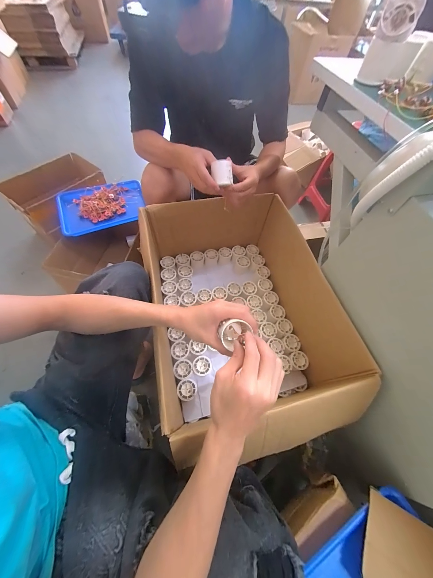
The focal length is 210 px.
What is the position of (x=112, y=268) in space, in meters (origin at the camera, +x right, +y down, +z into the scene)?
(-0.226, -0.045, 0.453)

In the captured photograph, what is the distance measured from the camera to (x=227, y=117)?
0.759 metres

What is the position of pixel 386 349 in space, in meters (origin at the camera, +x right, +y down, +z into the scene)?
(0.413, 0.148, 0.505)

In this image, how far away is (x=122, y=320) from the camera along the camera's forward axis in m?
0.374

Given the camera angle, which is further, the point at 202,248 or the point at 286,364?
the point at 202,248

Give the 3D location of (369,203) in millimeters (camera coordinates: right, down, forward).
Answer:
(274, -153, 372)

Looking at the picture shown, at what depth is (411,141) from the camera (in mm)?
299

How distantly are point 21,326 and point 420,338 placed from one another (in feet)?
2.527

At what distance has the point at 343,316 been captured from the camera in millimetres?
670

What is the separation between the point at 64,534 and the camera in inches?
12.33

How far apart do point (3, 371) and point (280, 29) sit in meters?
1.408

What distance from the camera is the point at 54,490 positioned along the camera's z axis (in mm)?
321

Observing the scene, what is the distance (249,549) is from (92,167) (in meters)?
1.353

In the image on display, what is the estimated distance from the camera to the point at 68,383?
416 millimetres

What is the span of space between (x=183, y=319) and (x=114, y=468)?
309 mm

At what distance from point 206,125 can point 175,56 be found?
253 mm

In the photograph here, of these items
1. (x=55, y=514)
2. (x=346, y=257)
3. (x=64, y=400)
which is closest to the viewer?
(x=55, y=514)

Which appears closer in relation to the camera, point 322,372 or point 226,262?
point 322,372

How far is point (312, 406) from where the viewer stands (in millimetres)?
376

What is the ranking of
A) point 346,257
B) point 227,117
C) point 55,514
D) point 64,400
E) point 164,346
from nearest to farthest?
1. point 55,514
2. point 64,400
3. point 346,257
4. point 164,346
5. point 227,117

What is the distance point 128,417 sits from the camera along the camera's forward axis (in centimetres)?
54.9

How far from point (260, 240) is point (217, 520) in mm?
727
